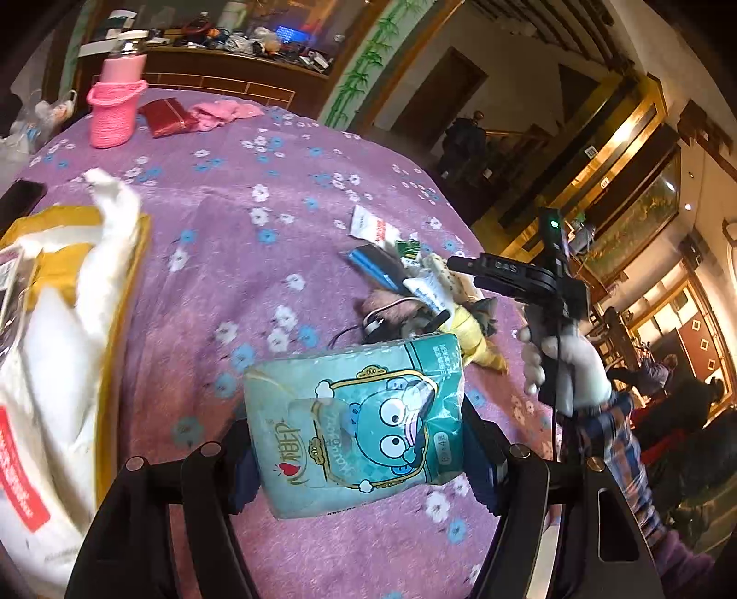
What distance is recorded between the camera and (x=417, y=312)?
0.810ft

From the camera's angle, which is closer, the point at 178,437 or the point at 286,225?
the point at 178,437

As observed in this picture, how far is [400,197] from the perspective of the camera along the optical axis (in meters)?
0.500

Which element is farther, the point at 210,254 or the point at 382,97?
the point at 382,97

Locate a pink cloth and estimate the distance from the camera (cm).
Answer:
(221, 113), 36.4 cm

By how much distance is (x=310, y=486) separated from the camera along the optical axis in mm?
75

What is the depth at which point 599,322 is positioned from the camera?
284.0 centimetres

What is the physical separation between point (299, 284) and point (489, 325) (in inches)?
9.98

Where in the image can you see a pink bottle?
(115, 106)

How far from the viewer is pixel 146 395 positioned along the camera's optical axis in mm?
138

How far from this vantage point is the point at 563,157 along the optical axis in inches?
57.53

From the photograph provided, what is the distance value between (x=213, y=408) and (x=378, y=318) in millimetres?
162

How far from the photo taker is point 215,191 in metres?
0.275

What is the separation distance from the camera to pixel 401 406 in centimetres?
8.3

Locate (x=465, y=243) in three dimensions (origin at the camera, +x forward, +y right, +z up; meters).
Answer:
(0.540, 0.207, 0.153)

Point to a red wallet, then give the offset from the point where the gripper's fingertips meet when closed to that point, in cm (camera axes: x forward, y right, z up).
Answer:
(166, 118), offset (16.3, -32.8, 36.8)

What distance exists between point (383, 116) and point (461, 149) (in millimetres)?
2017

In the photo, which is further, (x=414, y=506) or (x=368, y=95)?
(x=368, y=95)

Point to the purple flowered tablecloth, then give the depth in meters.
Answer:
(277, 258), 0.269 meters

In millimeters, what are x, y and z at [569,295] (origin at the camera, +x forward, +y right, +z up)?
(221, 199, 22)

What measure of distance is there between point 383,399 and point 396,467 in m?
0.023

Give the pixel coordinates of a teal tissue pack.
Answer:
(355, 424)
